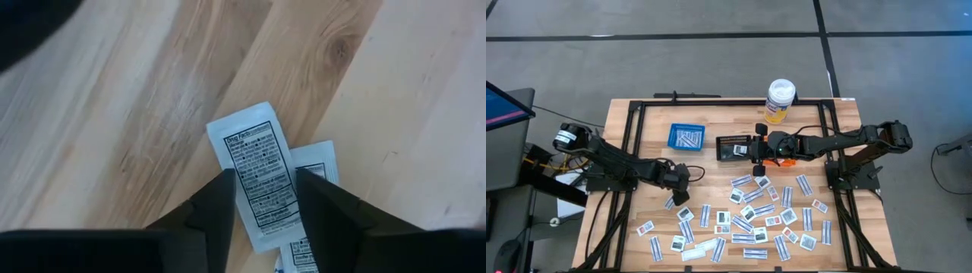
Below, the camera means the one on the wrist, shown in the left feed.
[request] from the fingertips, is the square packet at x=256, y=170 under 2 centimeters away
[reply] yes
